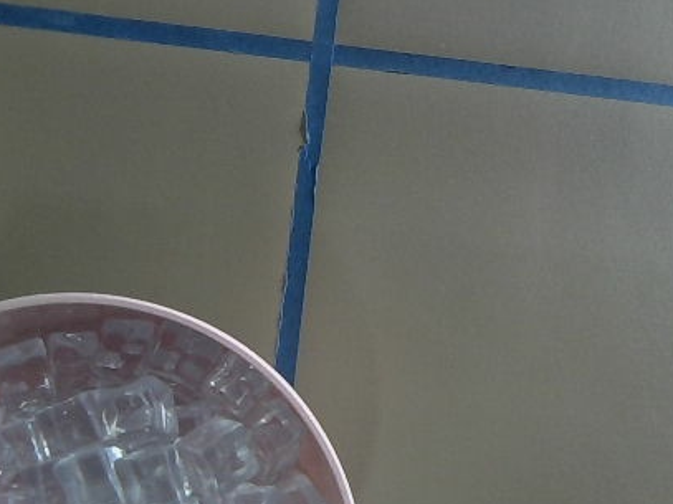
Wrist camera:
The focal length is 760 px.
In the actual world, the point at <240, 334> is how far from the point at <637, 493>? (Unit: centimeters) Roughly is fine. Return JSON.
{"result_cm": 21}

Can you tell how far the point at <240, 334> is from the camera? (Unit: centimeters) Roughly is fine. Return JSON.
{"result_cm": 37}

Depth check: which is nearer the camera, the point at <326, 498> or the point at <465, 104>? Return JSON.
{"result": "point at <326, 498>"}

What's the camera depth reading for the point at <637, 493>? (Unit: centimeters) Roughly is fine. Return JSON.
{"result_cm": 36}

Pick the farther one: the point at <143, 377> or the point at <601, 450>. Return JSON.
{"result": "point at <601, 450>"}

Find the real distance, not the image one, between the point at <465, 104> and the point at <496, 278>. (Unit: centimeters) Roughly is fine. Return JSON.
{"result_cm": 9}

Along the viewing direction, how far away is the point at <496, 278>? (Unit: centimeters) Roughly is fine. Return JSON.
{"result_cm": 36}

